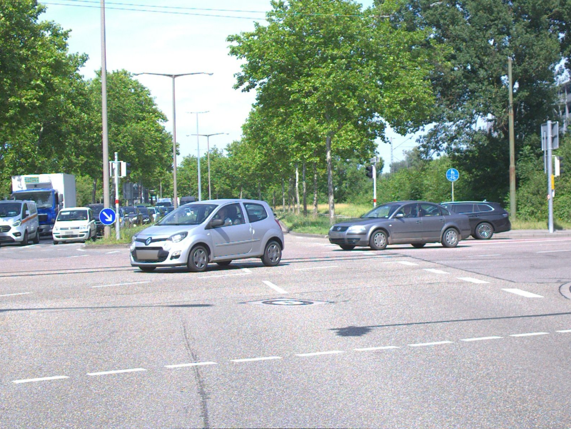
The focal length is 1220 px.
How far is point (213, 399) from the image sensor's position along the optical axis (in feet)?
29.6

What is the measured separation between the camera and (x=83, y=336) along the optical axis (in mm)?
13051

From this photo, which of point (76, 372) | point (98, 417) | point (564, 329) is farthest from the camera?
point (564, 329)

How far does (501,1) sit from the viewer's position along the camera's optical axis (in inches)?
2490

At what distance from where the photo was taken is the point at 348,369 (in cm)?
1058

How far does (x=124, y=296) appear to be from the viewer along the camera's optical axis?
1824 cm

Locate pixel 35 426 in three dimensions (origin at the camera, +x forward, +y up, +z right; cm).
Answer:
(807, -139, -165)

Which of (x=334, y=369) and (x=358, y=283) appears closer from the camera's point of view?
(x=334, y=369)

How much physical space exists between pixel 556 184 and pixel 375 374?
1991 inches

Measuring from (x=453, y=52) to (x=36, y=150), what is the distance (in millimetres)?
28318

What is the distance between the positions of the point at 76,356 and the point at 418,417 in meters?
4.17

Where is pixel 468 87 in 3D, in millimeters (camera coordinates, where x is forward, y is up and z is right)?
(64076, 6578, 9572)

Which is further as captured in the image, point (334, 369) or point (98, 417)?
point (334, 369)

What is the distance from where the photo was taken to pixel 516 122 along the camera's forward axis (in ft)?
224

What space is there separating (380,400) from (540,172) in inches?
2008

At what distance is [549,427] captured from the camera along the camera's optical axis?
7.96 meters

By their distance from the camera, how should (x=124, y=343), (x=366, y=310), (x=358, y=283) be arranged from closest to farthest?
(x=124, y=343)
(x=366, y=310)
(x=358, y=283)

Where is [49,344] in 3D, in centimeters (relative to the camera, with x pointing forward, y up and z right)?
(1231, -131, -238)

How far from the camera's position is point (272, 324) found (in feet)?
46.2

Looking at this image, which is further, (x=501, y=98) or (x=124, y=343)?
(x=501, y=98)

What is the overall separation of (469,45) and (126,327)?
51836 mm

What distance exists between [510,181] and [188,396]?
60.4 m

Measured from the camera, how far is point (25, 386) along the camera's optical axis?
9.62m
